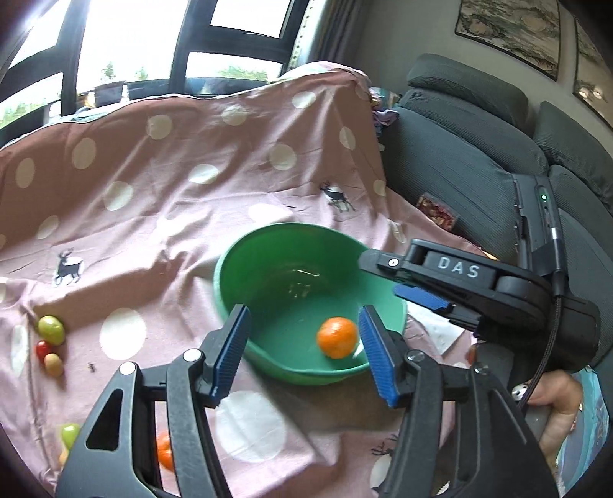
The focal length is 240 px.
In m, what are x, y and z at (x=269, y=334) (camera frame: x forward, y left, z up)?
(0.258, 0.044, -0.096)

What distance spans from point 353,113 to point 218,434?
0.72 metres

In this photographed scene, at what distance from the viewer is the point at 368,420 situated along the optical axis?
0.19 meters

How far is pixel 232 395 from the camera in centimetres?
17.4

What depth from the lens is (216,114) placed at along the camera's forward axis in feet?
1.61

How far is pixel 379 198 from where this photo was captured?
0.62 metres

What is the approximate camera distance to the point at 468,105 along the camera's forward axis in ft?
2.07

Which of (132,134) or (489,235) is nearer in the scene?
(132,134)

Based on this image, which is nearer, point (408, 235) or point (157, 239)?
point (157, 239)

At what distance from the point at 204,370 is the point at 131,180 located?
477 mm

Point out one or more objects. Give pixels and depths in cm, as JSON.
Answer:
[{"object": "dark sofa", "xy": [460, 161], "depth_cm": 59.7}, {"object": "green bowl", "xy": [268, 264], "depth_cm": 30.6}]

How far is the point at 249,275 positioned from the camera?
286mm

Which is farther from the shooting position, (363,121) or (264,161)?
(363,121)

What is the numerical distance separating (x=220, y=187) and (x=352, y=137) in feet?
1.24

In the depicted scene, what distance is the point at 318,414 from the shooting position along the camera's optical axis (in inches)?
7.58

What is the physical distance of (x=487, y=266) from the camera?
3.26 inches

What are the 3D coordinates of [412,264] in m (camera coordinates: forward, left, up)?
(0.109, -0.052, -0.007)

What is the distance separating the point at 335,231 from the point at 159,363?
0.27 meters
